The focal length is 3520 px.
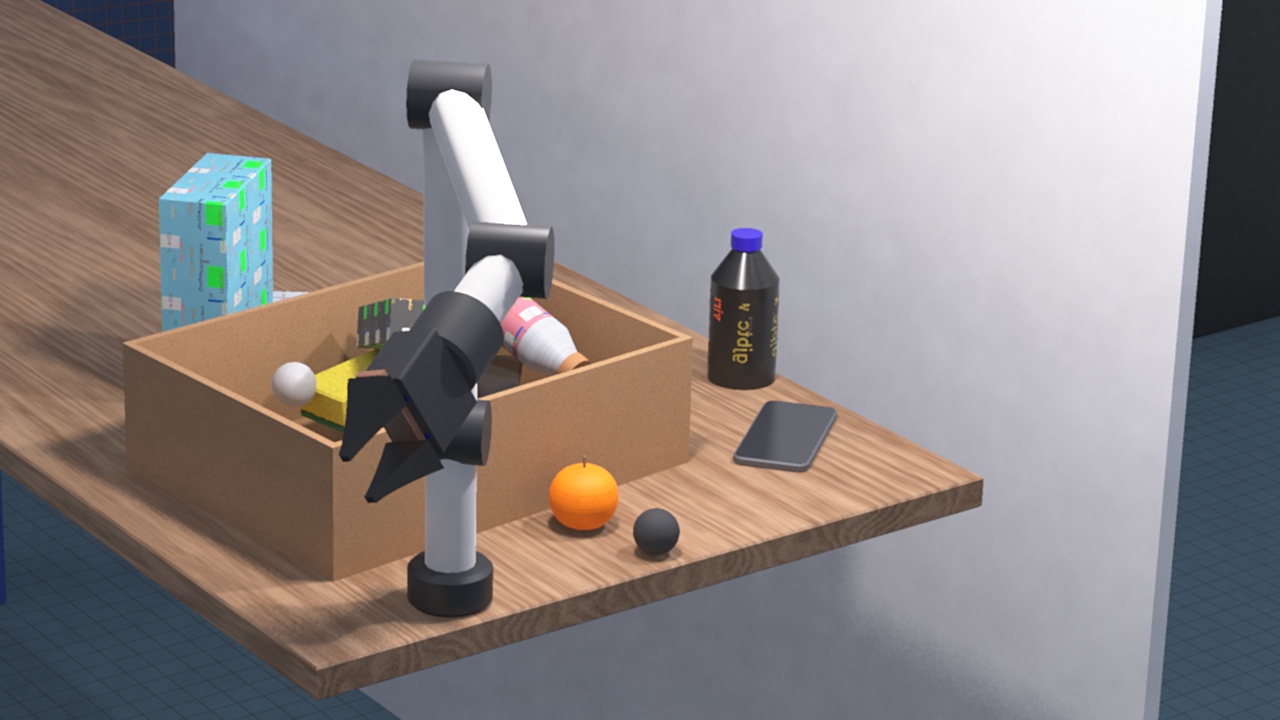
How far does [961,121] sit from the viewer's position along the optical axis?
3415 mm

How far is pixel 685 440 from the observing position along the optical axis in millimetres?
3150

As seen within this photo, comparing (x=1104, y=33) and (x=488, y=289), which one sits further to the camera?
(x=1104, y=33)

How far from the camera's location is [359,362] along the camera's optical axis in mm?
3170

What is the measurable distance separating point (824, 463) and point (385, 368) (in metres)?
0.80

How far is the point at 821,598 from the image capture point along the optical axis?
147.97 inches

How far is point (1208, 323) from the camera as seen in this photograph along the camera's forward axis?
592.2 centimetres

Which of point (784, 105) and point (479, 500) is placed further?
point (784, 105)

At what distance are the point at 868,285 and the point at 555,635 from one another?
81.8 cm

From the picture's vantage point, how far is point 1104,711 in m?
3.42

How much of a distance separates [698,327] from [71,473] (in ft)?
3.09

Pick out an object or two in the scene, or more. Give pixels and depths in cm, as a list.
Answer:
- bottle (743, 316): 329.7 cm
- ball (294, 384): 309.2 cm

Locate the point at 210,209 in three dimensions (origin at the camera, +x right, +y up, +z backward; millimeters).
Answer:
(-386, 135, -3169)

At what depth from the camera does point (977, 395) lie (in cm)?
347.8

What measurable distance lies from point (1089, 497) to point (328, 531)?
83.5cm

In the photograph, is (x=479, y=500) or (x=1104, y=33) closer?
(x=479, y=500)

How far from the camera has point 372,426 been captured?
2.41 meters

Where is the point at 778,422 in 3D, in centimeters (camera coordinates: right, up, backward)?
(12.7, -5.7, -323.2)
